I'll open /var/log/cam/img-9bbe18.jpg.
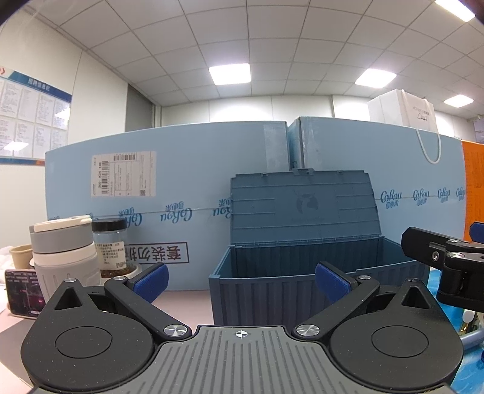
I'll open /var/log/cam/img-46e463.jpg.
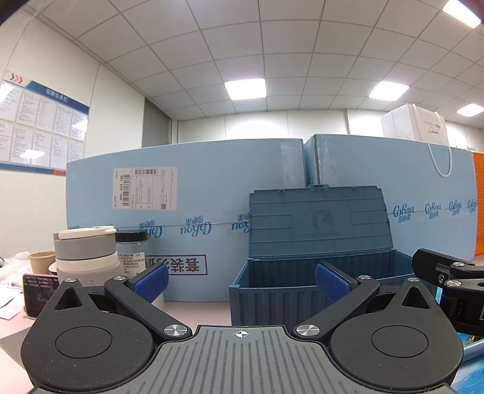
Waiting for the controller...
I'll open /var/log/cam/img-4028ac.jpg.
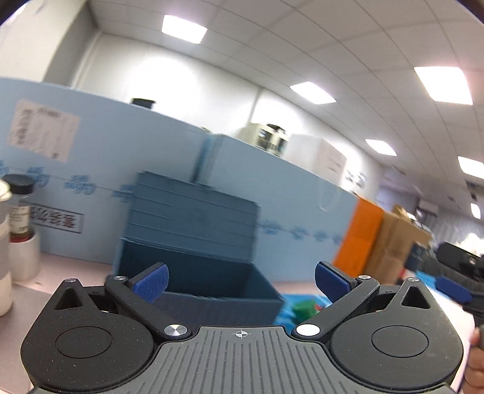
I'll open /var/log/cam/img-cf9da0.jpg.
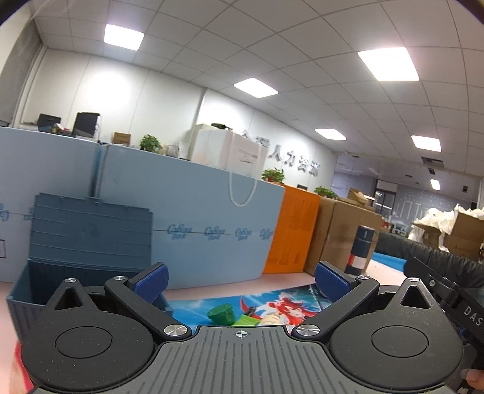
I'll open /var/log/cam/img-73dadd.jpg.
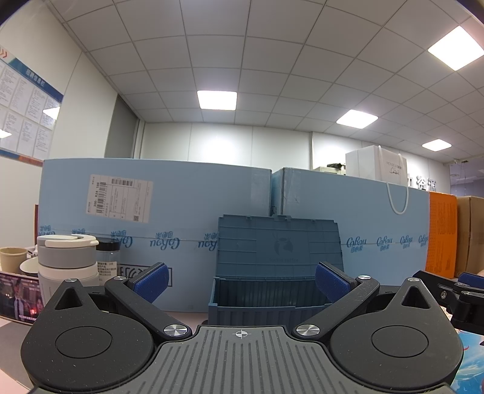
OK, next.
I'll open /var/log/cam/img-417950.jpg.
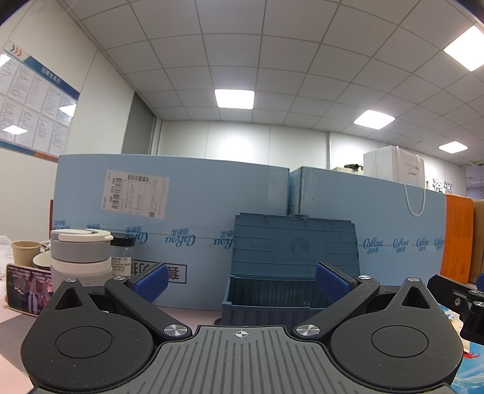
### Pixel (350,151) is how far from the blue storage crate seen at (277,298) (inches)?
173.2

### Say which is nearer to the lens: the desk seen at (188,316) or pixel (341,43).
desk seen at (188,316)

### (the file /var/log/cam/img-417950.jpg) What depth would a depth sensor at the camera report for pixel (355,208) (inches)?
15.4

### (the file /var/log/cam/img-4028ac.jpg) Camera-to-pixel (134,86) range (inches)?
120.5

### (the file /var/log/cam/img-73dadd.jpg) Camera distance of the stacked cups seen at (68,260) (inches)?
6.9

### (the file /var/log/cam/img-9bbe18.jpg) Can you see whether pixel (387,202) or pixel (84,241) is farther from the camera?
pixel (387,202)

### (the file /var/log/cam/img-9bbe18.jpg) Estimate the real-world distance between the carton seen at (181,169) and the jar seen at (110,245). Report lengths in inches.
6.2

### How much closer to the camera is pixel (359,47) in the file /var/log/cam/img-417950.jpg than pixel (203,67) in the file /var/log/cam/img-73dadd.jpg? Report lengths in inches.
27.0

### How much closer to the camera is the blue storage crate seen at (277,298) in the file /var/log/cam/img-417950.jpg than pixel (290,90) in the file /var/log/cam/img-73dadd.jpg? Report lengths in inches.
95.6

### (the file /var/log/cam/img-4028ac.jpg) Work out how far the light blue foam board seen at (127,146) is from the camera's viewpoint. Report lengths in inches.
12.0

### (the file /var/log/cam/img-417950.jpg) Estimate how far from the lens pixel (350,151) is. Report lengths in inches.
156.9

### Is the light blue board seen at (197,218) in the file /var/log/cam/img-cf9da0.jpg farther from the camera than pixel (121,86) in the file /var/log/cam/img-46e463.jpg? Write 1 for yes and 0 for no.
0

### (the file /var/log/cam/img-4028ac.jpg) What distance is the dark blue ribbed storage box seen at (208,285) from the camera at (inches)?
13.4

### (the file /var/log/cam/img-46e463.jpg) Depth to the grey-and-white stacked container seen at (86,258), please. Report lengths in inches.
7.1

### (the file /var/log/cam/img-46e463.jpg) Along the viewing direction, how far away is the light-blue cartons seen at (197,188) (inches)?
14.2

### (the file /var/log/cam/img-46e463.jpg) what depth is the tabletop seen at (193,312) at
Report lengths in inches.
12.9

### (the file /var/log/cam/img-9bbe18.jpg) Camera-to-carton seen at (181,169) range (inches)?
13.4

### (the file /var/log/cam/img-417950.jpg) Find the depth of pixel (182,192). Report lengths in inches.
14.9

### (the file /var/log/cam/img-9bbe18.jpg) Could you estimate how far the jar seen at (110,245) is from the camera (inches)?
10.6

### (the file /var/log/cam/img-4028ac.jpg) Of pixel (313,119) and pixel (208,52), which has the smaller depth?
pixel (208,52)

